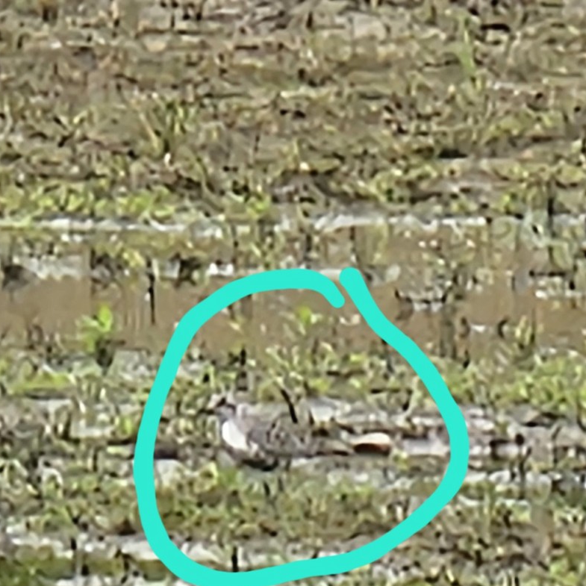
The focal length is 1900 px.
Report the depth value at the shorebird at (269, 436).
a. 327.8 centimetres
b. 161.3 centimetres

a

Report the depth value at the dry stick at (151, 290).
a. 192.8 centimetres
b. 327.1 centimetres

b

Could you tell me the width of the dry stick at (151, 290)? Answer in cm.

1.4 centimetres

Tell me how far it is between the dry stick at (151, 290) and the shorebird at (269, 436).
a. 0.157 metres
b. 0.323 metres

b

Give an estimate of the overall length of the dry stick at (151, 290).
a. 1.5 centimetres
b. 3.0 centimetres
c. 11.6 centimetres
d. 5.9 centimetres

c

